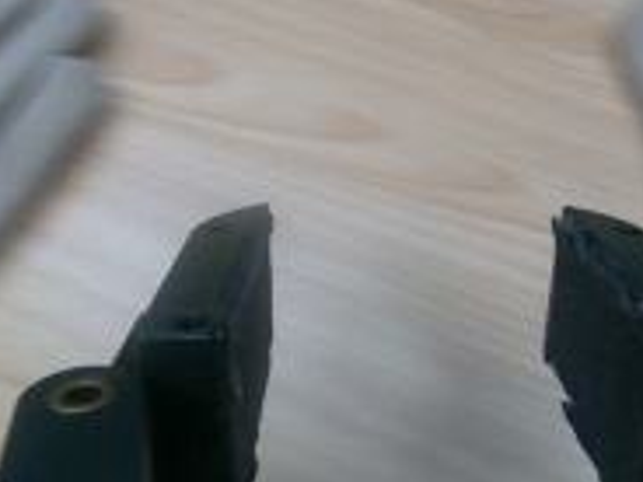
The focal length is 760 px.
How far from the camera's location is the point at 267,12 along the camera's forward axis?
0.732ft

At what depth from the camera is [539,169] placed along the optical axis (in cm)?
19.3

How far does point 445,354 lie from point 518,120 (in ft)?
0.236

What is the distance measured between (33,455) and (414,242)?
0.442ft

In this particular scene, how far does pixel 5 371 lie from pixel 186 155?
6.8 cm

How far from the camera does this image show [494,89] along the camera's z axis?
207 mm

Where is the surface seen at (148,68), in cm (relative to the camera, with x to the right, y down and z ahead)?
(-4.8, -4.8, 21.1)

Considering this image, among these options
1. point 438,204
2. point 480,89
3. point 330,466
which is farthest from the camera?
point 480,89

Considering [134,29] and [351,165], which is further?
[134,29]

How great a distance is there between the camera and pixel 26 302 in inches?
6.77

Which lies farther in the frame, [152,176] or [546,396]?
[152,176]

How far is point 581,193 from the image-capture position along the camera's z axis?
189 mm

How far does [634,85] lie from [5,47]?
0.167m

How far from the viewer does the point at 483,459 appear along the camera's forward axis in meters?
0.153

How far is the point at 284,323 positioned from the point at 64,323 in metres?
0.049

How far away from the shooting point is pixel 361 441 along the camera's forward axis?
0.508 feet

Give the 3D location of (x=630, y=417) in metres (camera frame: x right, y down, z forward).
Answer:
(0.030, 0.017, 0.074)

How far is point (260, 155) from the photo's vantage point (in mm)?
194

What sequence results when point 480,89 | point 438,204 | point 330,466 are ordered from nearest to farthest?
point 330,466 < point 438,204 < point 480,89

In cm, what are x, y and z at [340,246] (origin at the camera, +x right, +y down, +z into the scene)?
(0.5, 0.1, 18.0)

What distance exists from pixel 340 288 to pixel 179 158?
5.5 centimetres

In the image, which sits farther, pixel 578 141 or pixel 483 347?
pixel 578 141

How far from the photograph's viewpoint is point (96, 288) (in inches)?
6.85
